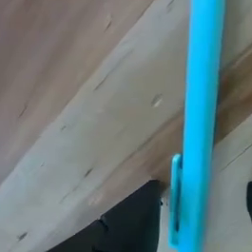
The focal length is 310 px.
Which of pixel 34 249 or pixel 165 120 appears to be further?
pixel 34 249

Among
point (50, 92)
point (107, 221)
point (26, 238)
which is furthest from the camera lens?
point (26, 238)

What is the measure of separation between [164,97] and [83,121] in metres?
0.026

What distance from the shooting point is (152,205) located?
84 mm

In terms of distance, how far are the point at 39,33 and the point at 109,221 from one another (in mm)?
53

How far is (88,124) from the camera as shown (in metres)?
0.096

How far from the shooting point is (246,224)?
9.6 cm

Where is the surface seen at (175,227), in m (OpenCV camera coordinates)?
(0.016, 0.033, 0.096)

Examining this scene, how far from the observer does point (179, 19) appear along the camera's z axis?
0.078m

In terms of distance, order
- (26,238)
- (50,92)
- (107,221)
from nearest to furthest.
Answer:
(107,221)
(50,92)
(26,238)

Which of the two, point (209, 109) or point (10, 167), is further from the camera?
point (10, 167)

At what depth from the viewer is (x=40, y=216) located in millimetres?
115

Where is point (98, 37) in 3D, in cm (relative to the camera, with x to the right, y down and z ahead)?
(-0.7, -2.3, 8.5)

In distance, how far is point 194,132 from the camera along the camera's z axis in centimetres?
8.2

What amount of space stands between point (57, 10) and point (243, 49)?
0.049m

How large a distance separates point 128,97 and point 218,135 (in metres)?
0.028

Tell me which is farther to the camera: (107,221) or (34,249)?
(34,249)

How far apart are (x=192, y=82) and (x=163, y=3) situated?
0.021m

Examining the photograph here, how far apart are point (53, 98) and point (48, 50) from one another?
1.3cm

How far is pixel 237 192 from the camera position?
0.092 metres

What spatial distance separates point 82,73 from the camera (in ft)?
0.296

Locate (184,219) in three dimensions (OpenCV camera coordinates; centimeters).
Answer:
(1.8, 2.9, 9.2)

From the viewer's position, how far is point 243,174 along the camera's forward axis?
89 mm
